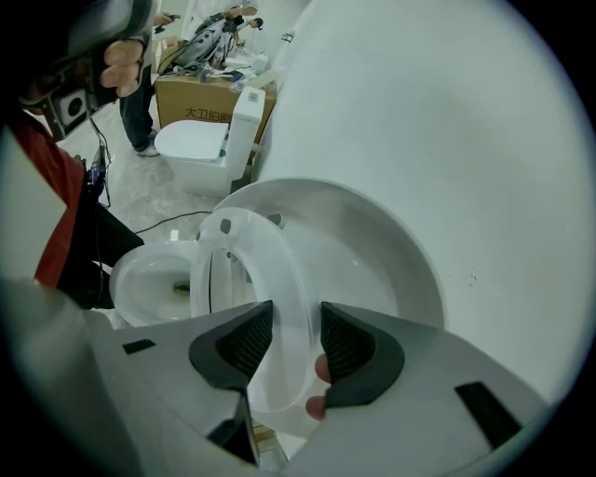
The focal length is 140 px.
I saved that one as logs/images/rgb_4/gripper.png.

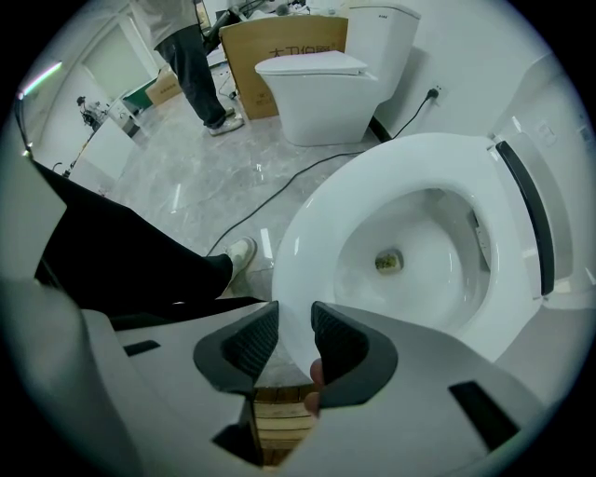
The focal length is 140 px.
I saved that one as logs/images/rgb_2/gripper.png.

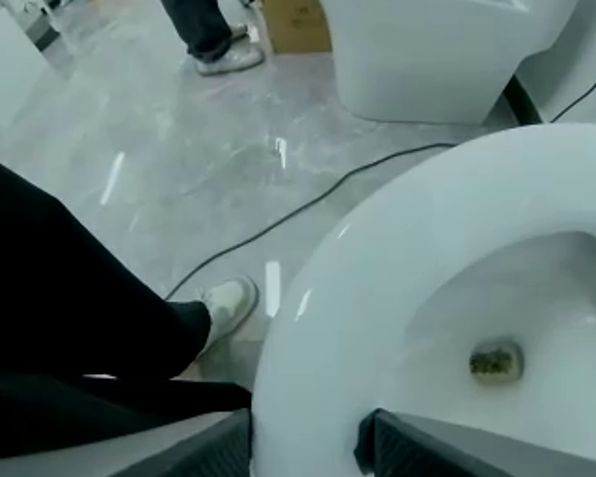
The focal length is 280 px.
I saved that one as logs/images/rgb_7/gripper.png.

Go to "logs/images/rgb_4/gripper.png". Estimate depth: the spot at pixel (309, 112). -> roughly 30.5 centimeters
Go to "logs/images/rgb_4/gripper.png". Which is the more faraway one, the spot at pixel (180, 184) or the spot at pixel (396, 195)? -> the spot at pixel (180, 184)
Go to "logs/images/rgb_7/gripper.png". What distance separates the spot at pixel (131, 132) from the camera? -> roughly 91.9 centimeters
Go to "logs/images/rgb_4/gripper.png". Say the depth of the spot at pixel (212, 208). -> roughly 94.1 centimeters
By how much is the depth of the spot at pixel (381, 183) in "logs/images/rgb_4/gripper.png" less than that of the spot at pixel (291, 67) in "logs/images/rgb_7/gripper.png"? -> 79.9 centimeters
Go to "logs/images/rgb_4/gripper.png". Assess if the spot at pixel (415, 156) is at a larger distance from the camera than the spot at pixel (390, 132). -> nope
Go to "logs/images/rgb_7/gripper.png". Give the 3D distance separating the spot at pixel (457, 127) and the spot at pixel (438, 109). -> roughly 9.4 centimeters
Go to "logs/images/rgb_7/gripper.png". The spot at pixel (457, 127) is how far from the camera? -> roughly 74.6 centimeters
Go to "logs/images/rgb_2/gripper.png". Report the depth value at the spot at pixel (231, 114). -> roughly 84.6 centimeters
